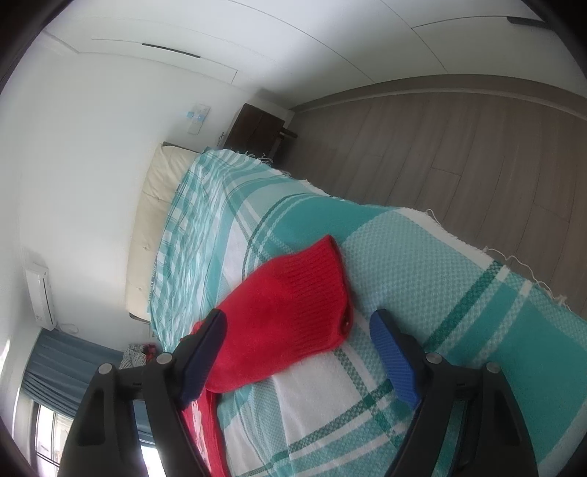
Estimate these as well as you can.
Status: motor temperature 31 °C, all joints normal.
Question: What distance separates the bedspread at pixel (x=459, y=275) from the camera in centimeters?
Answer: 8.8 centimetres

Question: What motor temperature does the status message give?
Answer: The motor temperature is 31 °C.

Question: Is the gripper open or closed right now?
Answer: The gripper is open.

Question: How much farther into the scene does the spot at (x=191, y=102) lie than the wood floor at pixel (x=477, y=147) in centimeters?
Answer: 95.2 centimetres

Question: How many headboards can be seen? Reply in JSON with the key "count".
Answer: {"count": 1}

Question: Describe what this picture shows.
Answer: A tilted wide-angle view of a bedroom shows a gripper over a bed with a teal and white plaid cover and a red cloth lying on it, next to a wood floor and white cabinets.

